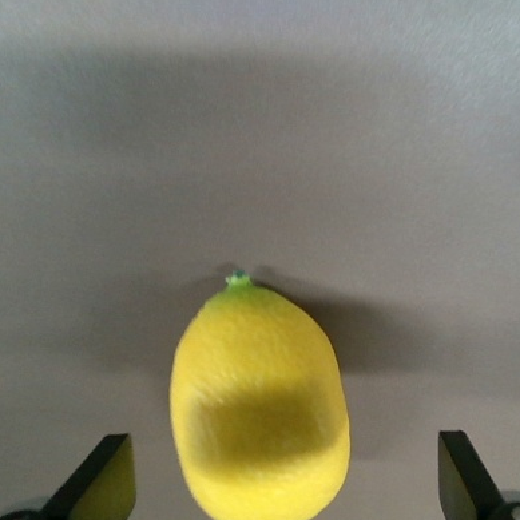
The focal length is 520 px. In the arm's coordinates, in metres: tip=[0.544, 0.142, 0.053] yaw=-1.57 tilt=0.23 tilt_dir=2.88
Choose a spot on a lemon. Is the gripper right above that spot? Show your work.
Lemon: at (257, 399)
Spot straight below the gripper: (288, 431)
Gap right in the picture ~ -0.010 m
Gap up in the picture ~ 0.009 m
Picture right, in the arm's axes = (cos(yaw), sin(yaw)) = (cos(-1.57), sin(-1.57)) = (0.001, -1.000)
Picture up, in the arm's axes = (-sin(yaw), cos(yaw)) = (1.000, 0.001)
Move = gap right * picture right + gap up * picture up = -0.010 * (0.001, -1.000) + 0.009 * (1.000, 0.001) = (0.009, 0.010) m
New position = tip + move = (0.544, 0.142) + (0.009, 0.010) = (0.553, 0.152) m
Length of the move = sqrt(0.009**2 + 0.010**2) = 0.013 m
Lined up (within 0.02 m)? 0.013 < 0.02, so yes
